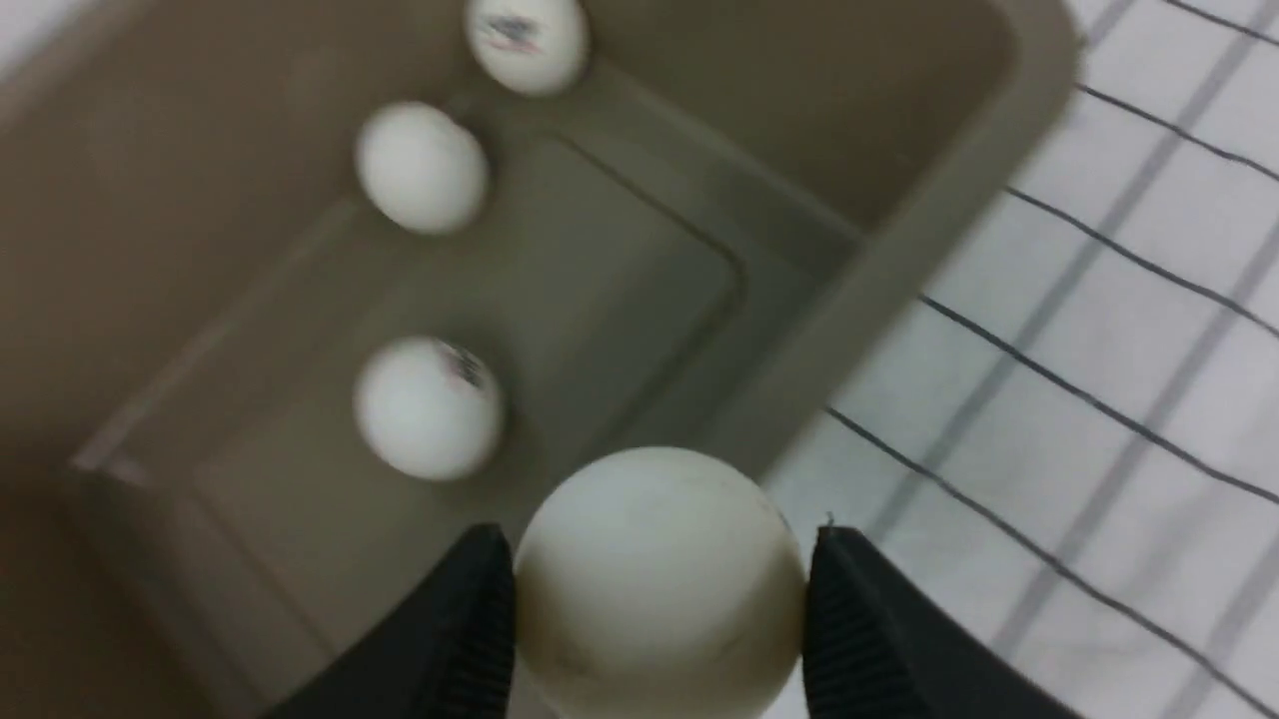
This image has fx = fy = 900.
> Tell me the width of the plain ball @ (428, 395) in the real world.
About 4.4 cm
